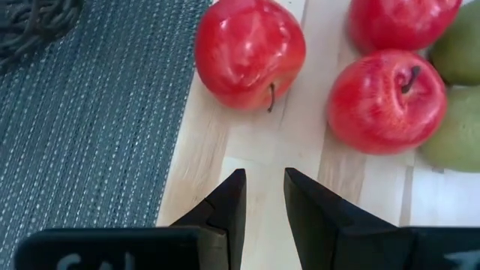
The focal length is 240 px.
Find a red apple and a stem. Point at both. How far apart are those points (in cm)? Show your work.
Red apple: at (250, 40), depth ≈ 15.6 cm
Stem: at (415, 70), depth ≈ 16.5 cm
Difference in the image plane ≈ 11.5 cm
Depth difference = 16.5 - 15.6 = 0.9 cm
Straight-line distance = sqrt(difference in the image plane^2 + depth difference^2) = sqrt(11.5^2 + 0.9^2) = 11.5 cm
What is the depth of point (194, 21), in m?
0.22
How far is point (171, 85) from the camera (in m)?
0.21
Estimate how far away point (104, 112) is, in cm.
19.9
